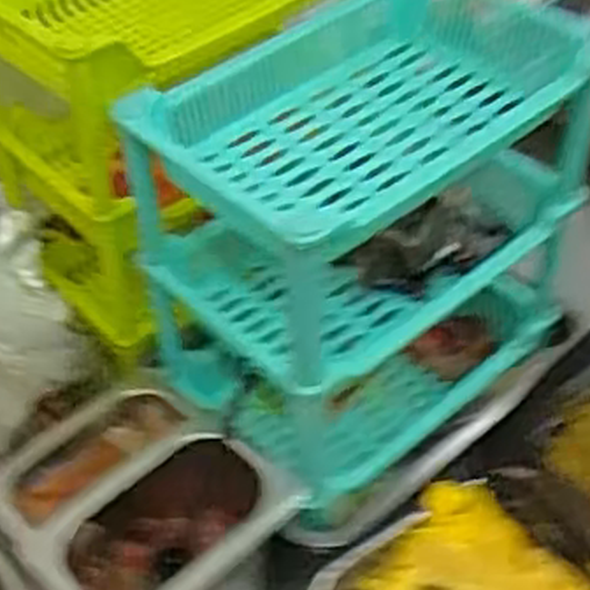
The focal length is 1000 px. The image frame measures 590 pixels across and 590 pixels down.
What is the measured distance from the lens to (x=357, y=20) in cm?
79.7

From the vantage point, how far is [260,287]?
0.804m

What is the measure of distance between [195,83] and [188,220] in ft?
0.503

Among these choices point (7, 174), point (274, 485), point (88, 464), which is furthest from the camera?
point (7, 174)

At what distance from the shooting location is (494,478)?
31.46 inches

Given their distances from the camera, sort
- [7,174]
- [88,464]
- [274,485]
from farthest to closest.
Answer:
[7,174] > [88,464] > [274,485]

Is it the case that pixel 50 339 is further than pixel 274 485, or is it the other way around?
pixel 50 339

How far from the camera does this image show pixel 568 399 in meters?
0.857

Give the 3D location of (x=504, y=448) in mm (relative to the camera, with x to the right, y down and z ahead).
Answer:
(167, 123, 815)

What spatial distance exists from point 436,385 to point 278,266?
20.6cm

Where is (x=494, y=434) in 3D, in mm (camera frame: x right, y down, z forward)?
(159, 112, 815)

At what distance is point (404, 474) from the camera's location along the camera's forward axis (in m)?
0.790

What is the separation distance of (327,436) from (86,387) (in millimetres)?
217

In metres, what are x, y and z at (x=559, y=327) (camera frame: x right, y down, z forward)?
(0.224, 0.028, 0.871)

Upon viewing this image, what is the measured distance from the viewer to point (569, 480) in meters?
0.799

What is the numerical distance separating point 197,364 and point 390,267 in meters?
0.194

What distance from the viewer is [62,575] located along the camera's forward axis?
2.205 feet

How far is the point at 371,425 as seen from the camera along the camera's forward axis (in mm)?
892

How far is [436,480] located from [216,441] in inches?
7.28

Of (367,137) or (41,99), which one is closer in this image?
(367,137)

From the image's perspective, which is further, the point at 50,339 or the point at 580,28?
the point at 50,339

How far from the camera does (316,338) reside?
2.610 ft

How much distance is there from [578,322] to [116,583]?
0.437 meters
